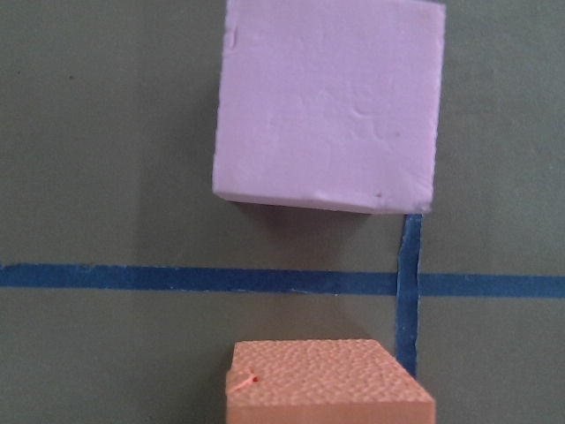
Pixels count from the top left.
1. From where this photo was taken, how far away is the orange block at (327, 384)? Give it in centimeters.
12.7 cm
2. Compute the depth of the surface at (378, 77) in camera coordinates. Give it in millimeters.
116 mm
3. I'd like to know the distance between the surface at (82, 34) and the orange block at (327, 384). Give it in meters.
0.162 m
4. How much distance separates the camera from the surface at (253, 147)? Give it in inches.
4.4 in
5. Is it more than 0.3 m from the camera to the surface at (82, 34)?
Nope
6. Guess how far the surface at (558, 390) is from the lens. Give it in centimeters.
18.0 cm
